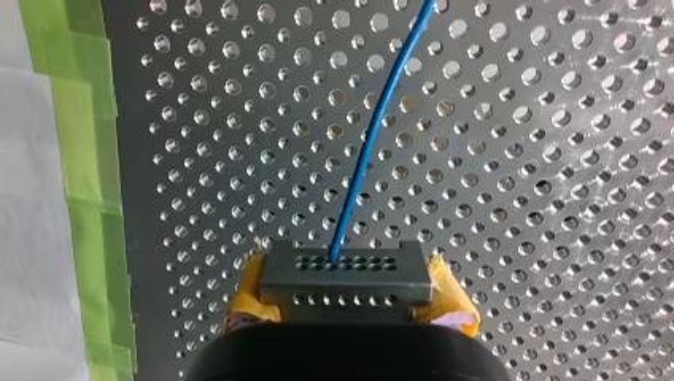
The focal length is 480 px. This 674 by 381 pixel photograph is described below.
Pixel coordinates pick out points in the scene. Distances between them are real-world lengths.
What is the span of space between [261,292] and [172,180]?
213 mm

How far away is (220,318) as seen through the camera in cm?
35.0

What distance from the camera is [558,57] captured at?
246mm

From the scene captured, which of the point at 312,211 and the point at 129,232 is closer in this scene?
the point at 312,211

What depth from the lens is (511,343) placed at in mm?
322

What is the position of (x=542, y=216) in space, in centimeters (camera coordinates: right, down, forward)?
(11.9, 0.7, 28.0)

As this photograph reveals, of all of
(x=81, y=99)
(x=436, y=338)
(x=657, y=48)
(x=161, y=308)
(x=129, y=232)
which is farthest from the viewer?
(x=161, y=308)

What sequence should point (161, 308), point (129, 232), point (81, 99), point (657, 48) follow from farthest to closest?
point (161, 308)
point (129, 232)
point (81, 99)
point (657, 48)

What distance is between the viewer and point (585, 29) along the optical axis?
23.5cm

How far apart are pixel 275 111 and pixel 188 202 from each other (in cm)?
8.8

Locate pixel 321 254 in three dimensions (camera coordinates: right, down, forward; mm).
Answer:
(-4, 13, 124)

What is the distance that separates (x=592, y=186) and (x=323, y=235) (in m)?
0.159

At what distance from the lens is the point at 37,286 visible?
37.1 centimetres

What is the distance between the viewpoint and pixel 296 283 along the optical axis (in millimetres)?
114

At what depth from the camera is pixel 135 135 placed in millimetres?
296

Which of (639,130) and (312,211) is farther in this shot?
(312,211)

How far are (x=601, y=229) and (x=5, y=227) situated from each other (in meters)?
0.404

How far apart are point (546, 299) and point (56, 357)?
1.269 ft

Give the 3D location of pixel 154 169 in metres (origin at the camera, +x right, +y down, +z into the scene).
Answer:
(-0.117, -0.022, 0.305)

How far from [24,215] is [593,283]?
1.264ft

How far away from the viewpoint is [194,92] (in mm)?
278

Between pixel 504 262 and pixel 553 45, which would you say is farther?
pixel 504 262

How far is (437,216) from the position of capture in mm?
290
